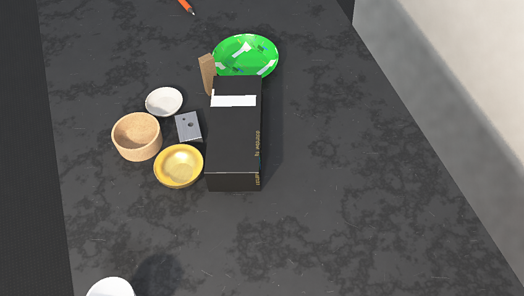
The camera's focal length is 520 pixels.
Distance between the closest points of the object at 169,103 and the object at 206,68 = 4.5 cm
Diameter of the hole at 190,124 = 1.0 cm
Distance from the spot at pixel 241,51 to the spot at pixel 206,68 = 13.8 cm
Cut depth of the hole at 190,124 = 0.8 cm
